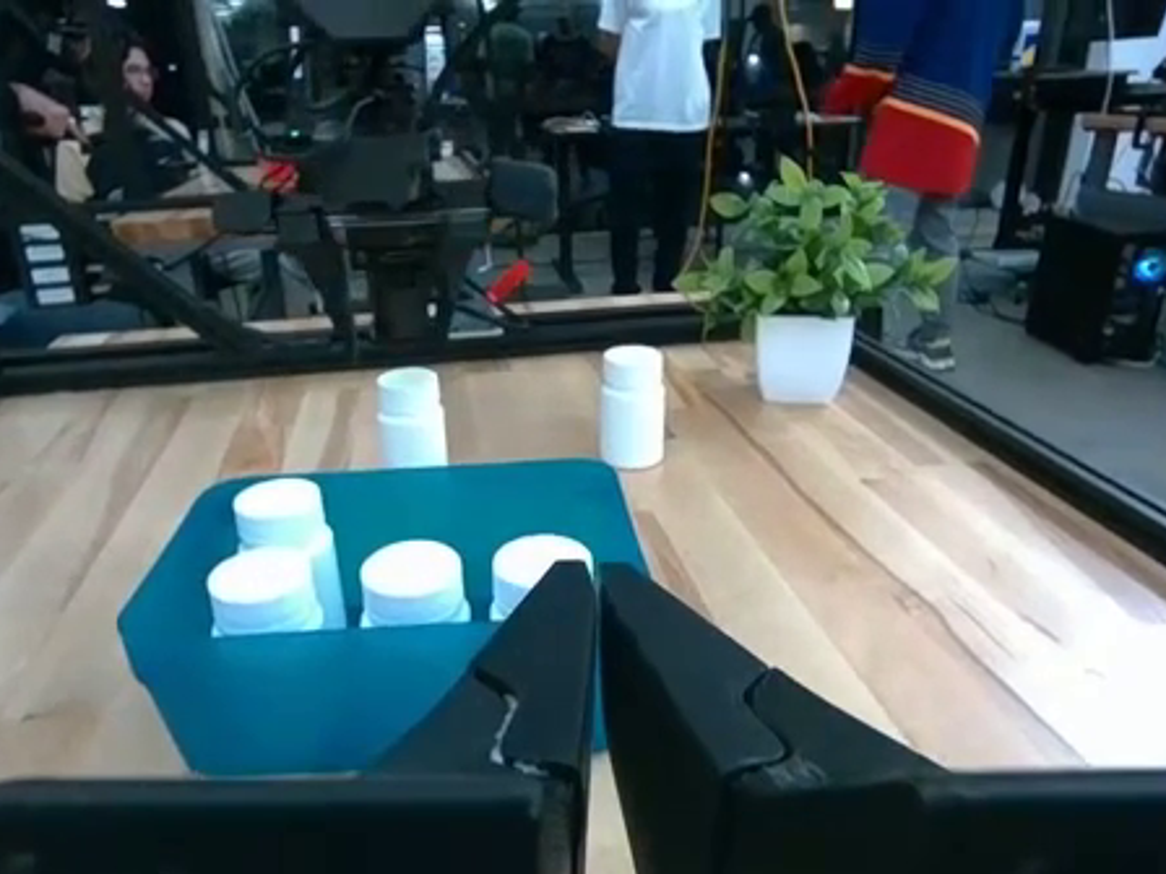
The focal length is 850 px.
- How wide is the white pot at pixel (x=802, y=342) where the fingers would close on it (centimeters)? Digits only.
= 6.3
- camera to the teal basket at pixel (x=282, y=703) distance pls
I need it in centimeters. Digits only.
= 28.7
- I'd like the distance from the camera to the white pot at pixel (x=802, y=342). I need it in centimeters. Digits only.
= 59.5
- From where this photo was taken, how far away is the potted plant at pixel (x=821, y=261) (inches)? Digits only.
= 22.4
